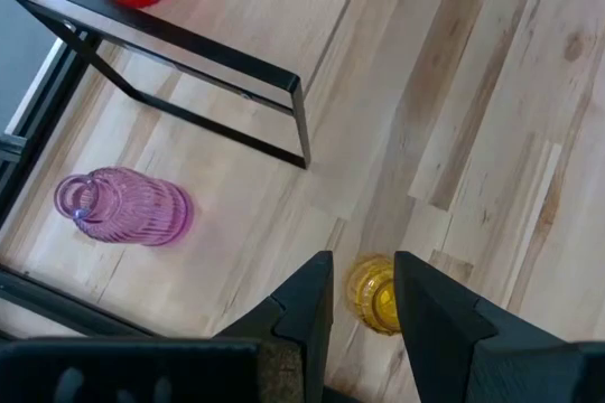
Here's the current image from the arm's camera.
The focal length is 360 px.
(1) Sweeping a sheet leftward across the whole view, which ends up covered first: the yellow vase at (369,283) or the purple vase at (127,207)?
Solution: The yellow vase.
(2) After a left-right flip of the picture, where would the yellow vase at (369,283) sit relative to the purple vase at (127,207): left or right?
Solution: Left.
